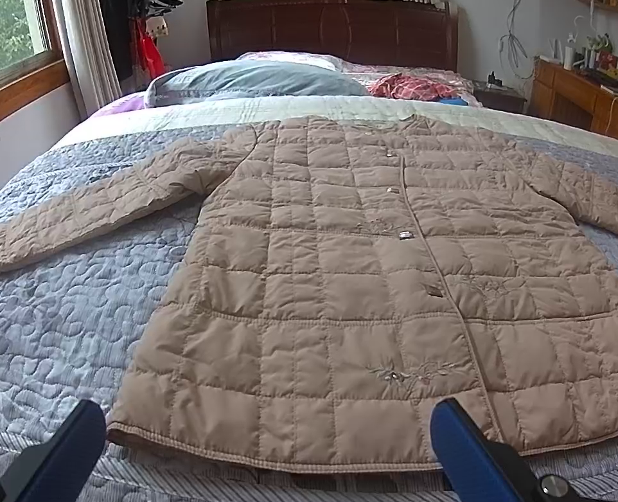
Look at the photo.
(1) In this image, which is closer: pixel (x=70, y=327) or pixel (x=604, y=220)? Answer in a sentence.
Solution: Pixel (x=70, y=327) is in front.
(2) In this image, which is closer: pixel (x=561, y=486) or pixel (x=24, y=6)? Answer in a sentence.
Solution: Pixel (x=561, y=486) is in front.
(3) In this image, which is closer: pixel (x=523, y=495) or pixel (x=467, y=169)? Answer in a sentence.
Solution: Pixel (x=523, y=495) is in front.
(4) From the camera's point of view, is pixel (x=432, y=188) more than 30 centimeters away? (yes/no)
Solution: yes
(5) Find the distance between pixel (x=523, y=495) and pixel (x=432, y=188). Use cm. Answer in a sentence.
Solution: It's about 45 centimeters.
